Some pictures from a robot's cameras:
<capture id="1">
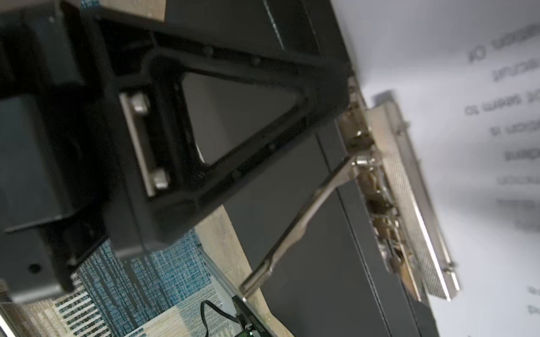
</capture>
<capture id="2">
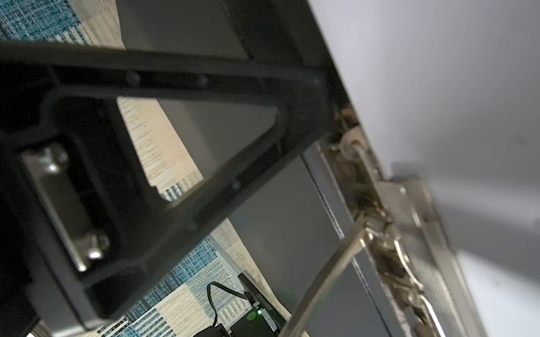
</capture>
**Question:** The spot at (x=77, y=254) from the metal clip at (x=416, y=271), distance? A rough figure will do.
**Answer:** 95 millimetres

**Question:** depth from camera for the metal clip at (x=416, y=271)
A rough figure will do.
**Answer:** 100 millimetres

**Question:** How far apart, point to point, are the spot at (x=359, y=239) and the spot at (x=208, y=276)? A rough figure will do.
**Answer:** 740 millimetres

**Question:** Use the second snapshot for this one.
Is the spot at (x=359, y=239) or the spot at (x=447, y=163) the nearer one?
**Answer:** the spot at (x=447, y=163)

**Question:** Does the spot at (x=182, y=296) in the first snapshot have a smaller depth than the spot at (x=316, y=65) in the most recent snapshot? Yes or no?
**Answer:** no

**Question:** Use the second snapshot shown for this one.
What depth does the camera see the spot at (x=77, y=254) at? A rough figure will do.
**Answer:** 74 millimetres

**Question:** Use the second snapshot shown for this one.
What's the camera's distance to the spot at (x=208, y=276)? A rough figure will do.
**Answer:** 785 millimetres

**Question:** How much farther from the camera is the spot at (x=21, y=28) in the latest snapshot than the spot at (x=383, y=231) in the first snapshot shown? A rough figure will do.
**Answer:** 401 millimetres

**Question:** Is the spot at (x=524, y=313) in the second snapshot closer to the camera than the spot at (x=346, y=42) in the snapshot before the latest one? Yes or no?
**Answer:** yes

